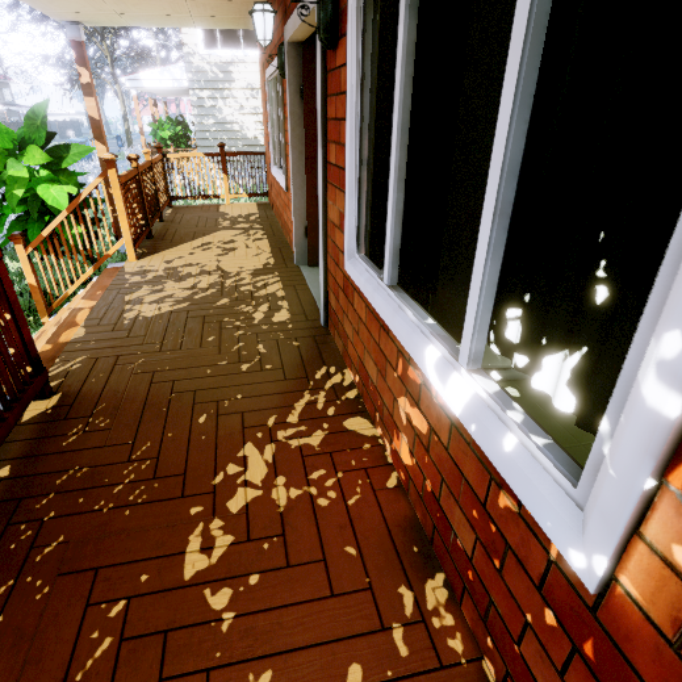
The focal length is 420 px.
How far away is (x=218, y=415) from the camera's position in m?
2.39

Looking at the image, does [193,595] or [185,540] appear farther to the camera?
[185,540]

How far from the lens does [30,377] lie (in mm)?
2388

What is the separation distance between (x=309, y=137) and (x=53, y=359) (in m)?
3.03

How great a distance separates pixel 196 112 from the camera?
46.6 feet

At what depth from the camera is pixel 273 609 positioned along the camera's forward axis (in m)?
1.46

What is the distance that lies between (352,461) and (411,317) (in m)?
0.84

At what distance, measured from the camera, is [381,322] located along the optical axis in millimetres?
2031

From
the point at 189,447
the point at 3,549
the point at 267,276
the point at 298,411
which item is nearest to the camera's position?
the point at 3,549

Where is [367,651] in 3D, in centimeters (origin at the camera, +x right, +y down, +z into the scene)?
(8, 100, 136)

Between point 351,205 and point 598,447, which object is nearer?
point 598,447

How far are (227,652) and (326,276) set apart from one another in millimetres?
2415

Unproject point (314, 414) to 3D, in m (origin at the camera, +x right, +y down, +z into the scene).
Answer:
(-0.16, 0.42, 2.42)

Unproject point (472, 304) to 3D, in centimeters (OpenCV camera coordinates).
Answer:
(37, -11, 122)

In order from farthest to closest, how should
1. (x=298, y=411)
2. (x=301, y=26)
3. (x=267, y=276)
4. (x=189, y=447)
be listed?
(x=267, y=276), (x=301, y=26), (x=298, y=411), (x=189, y=447)

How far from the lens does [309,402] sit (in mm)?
2518

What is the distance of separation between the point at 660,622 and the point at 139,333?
3.39m

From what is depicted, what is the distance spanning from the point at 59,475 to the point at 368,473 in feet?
4.89

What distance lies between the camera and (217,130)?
1460cm

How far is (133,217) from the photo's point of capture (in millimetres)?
5041

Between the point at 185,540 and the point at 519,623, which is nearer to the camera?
the point at 519,623

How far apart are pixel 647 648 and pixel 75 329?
390cm

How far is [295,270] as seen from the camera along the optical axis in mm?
4677
